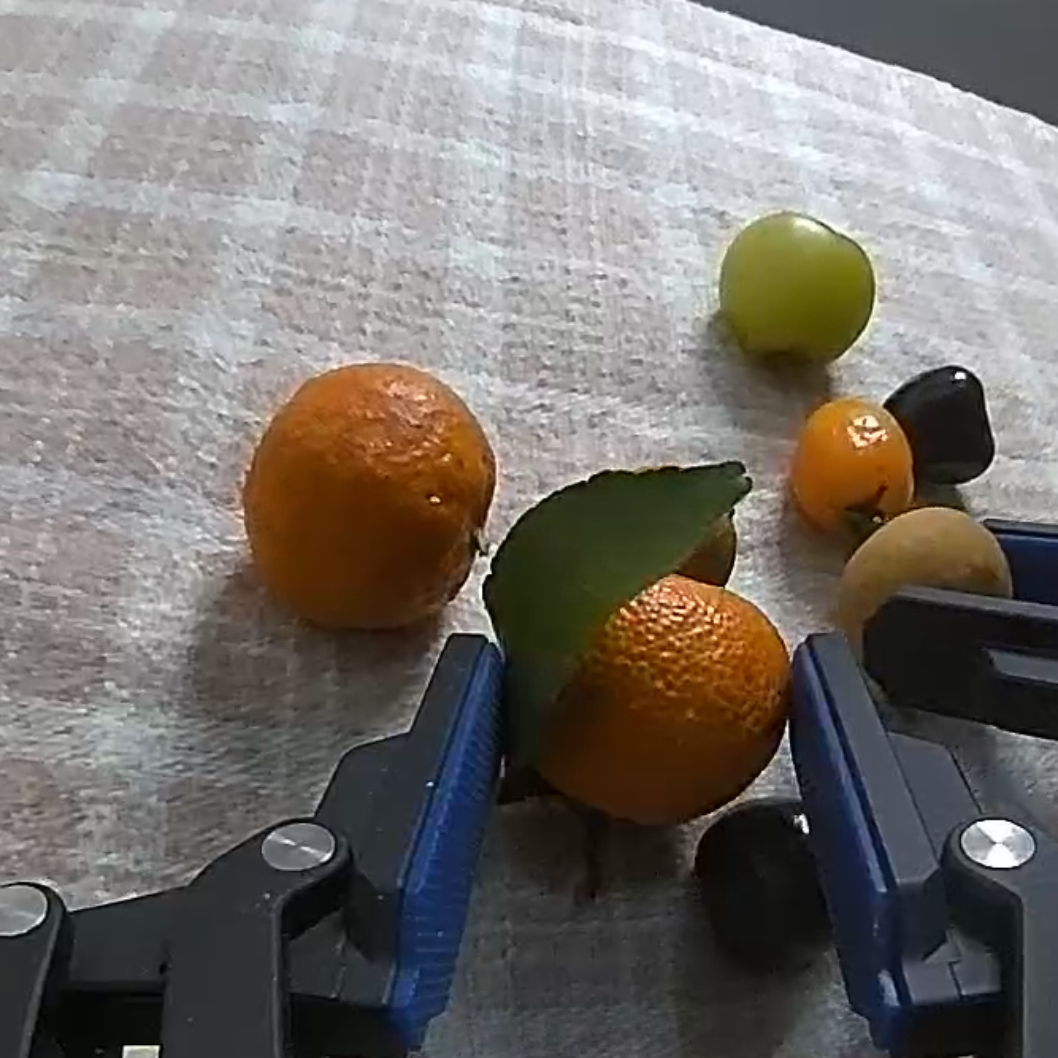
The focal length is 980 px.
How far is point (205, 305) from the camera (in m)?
0.17
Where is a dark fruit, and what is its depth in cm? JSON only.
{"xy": [944, 411], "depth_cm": 19.7}
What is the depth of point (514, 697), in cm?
11.0
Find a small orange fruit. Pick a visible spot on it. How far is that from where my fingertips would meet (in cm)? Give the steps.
Where the fingertips would meet: pixel (646, 665), depth ≈ 13.1 cm
Small orange fruit: pixel (370, 476), depth ≈ 12.4 cm
Forward = object depth - fingertip depth = 12.4 - 13.1 = -0.7 cm
Right of the fingertips ≈ -3.6 cm
Down from the fingertips ≈ -2.6 cm
Distance = √(forward² + right² + down²) = √((-0.7)² + (-3.6)² + (-2.6)²) = 4.5 cm
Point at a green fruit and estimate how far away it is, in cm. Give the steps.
Position in the image: (793, 283)
Edges: (719, 279), (875, 294)
Size in pixels = √((875 - 719)² + (294 - 279)²) = 157 px
True size ≈ 3.4 cm
Depth = focal length · true size / size in pixels = 980 · 3.4 / 157 = 21.2 cm
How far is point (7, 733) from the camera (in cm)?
10.8
